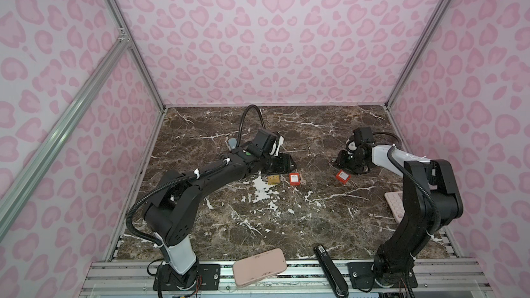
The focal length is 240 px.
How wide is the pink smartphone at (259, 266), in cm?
6.8
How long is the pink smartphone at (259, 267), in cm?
17.5
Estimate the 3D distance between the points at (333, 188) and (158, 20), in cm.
94.6
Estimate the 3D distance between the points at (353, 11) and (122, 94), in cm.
96.0
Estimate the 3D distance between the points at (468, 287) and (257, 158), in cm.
76.6
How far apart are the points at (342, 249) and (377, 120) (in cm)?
64.5
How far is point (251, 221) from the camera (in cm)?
86.0
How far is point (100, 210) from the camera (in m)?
0.823
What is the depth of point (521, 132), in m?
0.648
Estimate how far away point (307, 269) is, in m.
0.769
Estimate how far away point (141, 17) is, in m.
0.916
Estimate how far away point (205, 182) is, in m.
0.512
